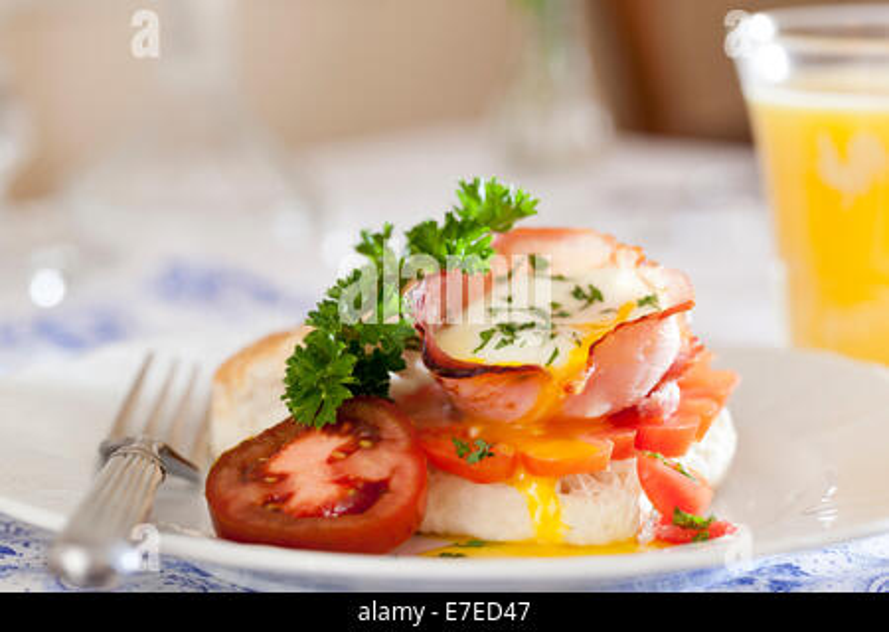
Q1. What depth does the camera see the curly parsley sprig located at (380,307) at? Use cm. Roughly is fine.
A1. 54 centimeters

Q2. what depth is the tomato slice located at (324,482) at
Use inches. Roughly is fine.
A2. 20 inches

